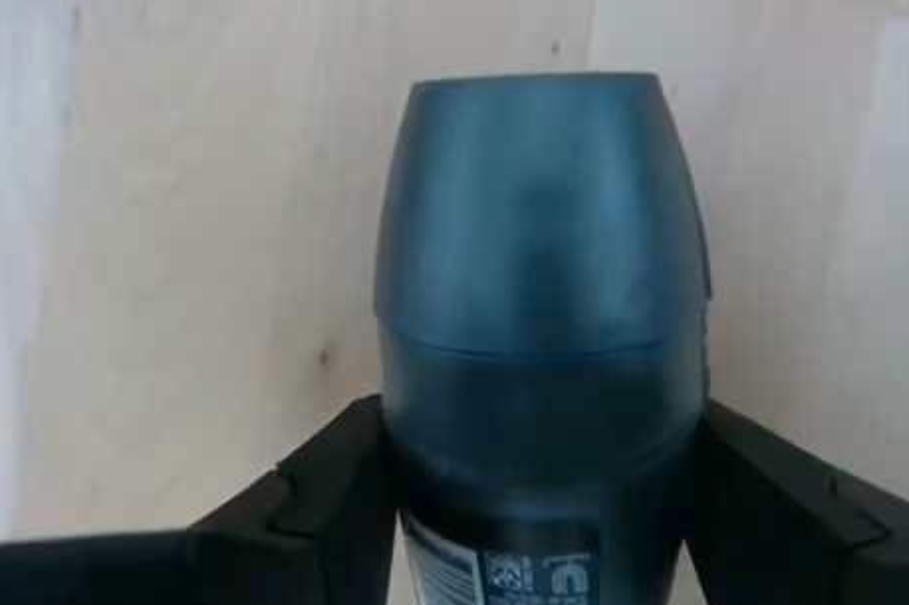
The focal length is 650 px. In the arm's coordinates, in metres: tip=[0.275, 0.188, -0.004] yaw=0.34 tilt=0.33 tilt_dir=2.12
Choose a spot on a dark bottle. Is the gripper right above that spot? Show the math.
Dark bottle: pixel (542, 336)
Going straight down, the gripper lands at: (536, 411)
Error right in the picture ≈ 0.000 m
Error up in the picture ≈ 0.016 m
Picture right, in the arm's axes = (cos(yaw), sin(yaw)) = (cos(0.34), sin(0.34)) = (0.943, 0.333)
Picture up, in the arm's axes = (-sin(yaw), cos(yaw)) = (-0.333, 0.943)
Move = error right × picture right + error up × picture up = 0.000 × (0.943, 0.333) + 0.016 × (-0.333, 0.943) = (-0.005, 0.015) m
New position = tip + move = (0.275, 0.188) + (-0.005, 0.015) = (0.270, 0.203) m
Length of the move = √((-0.005)² + 0.015²) = 0.016 m
Lined up (within 0.02 m)? 0.016 < 0.02, so yes
